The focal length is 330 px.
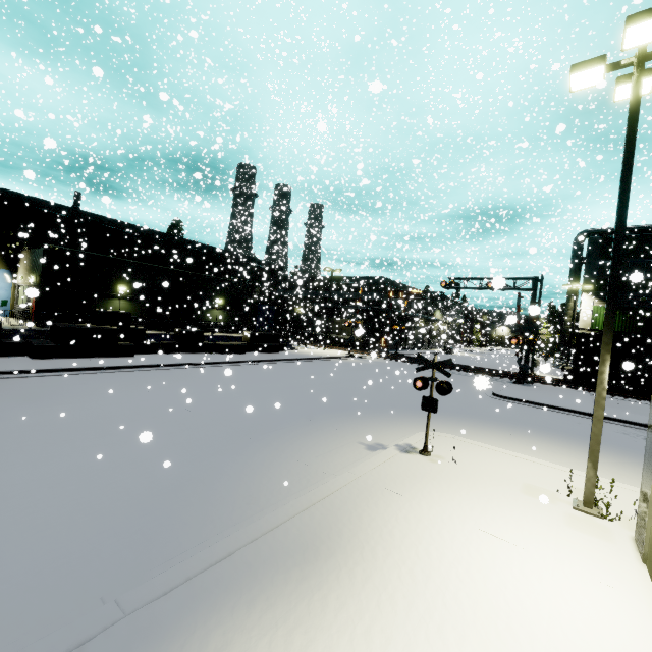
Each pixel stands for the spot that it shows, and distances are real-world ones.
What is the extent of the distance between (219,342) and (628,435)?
26208 millimetres

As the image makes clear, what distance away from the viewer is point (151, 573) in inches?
179

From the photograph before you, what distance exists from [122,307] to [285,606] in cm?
2467

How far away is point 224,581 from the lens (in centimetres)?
430

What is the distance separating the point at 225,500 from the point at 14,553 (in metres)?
3.12

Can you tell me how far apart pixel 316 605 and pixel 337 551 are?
107 cm

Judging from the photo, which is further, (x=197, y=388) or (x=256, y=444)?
(x=197, y=388)

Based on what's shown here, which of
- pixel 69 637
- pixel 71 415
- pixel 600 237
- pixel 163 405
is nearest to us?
pixel 69 637

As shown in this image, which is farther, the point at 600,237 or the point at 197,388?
the point at 600,237

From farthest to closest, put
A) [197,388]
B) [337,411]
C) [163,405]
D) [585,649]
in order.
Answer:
[197,388] > [337,411] > [163,405] > [585,649]

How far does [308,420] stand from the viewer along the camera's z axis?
1241 cm

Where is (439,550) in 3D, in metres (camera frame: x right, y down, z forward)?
(1.86, 3.68, 5.34)

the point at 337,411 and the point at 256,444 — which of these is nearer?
the point at 256,444

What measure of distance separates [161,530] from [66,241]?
2789 centimetres

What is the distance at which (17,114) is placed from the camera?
6.70 metres

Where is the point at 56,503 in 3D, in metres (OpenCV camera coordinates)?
(-4.92, 3.24, 5.95)

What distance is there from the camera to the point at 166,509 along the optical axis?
6105 millimetres

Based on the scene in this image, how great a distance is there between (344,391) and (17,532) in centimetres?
1438

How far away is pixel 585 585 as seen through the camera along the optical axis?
4.91 metres

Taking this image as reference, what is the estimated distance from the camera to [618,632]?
4141 mm

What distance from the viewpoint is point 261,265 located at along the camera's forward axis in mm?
42594

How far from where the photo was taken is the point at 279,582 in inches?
173

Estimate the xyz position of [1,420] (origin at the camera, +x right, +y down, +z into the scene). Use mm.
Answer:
(-9424, 2737, 9469)
